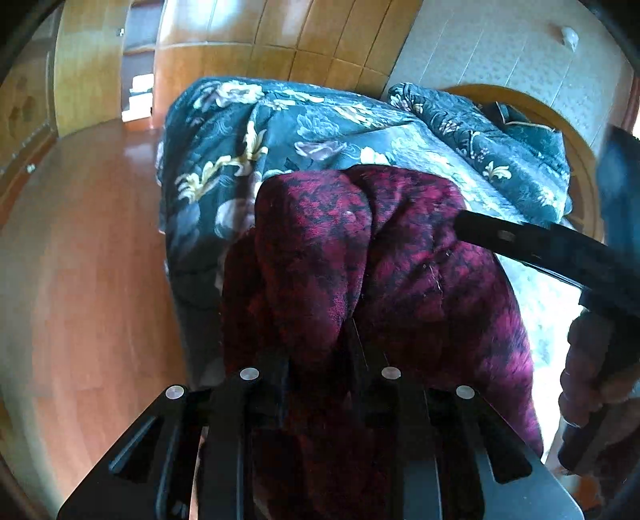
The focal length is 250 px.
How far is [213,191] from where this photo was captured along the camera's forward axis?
30.0 cm

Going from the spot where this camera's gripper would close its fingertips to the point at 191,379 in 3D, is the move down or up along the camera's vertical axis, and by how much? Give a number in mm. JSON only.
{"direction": "down", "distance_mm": 67}

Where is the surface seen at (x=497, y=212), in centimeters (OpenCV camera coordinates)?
(55.3, -17.1, 61.5)

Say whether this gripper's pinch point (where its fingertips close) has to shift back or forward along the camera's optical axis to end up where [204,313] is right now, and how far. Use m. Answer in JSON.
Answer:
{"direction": "forward", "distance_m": 0.080}

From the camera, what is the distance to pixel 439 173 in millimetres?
638

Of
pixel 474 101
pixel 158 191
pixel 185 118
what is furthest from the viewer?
pixel 474 101

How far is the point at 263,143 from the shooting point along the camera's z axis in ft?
1.243

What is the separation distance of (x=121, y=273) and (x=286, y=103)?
83.7 cm

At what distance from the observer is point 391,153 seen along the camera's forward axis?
0.572m

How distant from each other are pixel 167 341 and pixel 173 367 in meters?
0.089

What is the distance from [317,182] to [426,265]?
0.255 feet

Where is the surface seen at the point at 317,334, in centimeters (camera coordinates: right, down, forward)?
(-0.1, 2.8, 10.1)

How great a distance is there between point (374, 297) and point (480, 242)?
68 millimetres

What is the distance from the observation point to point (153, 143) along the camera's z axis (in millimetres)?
1286

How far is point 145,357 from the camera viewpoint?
57.7 cm

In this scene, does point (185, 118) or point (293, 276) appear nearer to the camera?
point (293, 276)

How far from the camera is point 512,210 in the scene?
728 mm

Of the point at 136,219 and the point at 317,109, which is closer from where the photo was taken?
the point at 317,109

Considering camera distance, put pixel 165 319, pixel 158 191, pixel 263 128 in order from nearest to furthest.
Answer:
pixel 263 128 → pixel 165 319 → pixel 158 191

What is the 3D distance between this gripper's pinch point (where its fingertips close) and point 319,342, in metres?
0.031

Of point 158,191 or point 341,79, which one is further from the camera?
point 341,79

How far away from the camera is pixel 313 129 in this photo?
512 millimetres

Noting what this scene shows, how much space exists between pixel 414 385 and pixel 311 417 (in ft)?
0.173

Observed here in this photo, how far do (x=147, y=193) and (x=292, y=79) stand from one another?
4.865 feet

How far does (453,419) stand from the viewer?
55mm

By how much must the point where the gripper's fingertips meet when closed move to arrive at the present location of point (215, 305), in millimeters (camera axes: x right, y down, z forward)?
(-97, 0, 83)

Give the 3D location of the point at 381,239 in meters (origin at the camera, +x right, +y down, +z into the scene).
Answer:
(0.034, -0.015, 0.133)
